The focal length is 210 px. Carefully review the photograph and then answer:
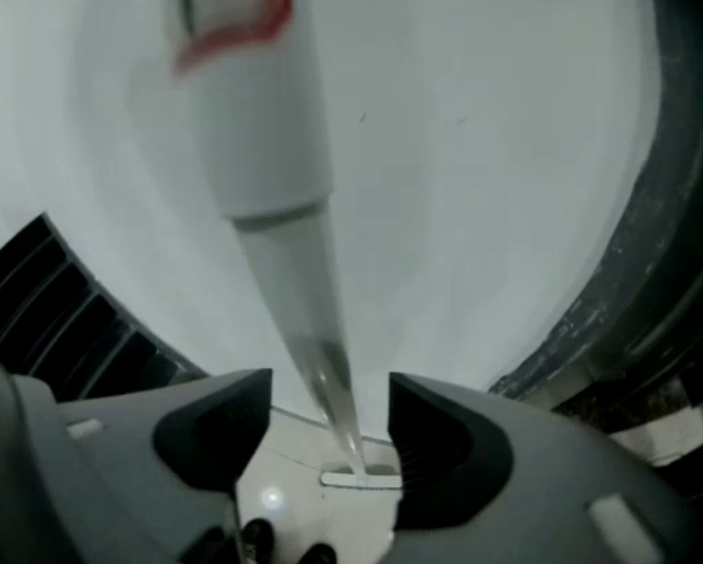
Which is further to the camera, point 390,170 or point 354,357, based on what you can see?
point 354,357

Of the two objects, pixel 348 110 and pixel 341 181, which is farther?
pixel 341 181

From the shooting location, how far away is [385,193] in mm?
95

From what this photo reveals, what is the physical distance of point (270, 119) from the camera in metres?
0.069

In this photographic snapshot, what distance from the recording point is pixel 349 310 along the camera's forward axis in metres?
0.142

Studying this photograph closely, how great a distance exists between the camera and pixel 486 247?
3.88 inches

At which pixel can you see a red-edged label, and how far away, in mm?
(263,127), 71 mm

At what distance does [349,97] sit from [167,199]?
0.161 meters

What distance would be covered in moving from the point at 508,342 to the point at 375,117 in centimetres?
16.9

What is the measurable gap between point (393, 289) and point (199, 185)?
0.492ft

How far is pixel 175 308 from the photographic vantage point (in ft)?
0.672

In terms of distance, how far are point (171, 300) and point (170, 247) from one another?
0.282 feet

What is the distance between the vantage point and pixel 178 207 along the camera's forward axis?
5.02 inches

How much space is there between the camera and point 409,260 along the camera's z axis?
0.375ft

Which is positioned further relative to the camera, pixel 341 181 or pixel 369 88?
pixel 341 181

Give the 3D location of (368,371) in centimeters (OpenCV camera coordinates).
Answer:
(1.6, 8.0, 17.8)

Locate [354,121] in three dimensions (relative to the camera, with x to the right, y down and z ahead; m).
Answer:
(0.003, -0.070, 0.076)

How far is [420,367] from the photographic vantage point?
163 mm

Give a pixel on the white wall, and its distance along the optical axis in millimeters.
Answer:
(469, 127), 69 millimeters
